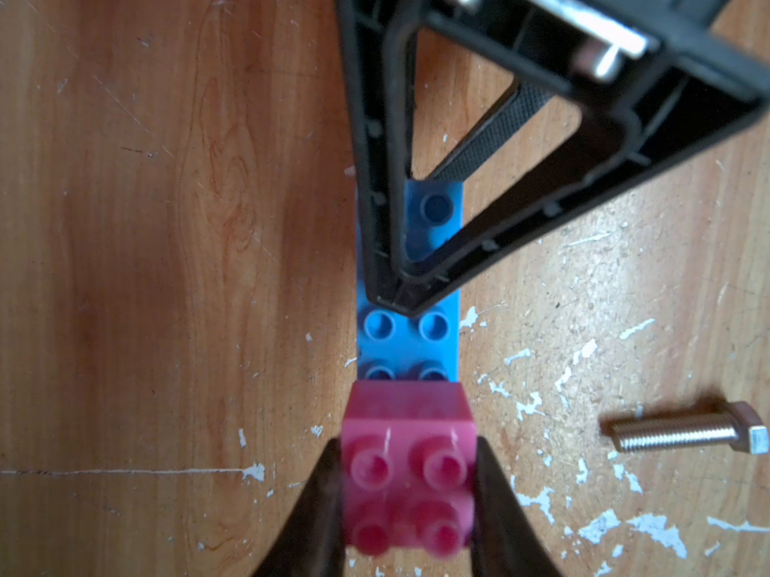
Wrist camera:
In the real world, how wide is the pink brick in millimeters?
Roughly 28mm
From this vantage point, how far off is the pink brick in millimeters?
Roughly 76mm
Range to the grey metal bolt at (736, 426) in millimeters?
Roughly 169mm
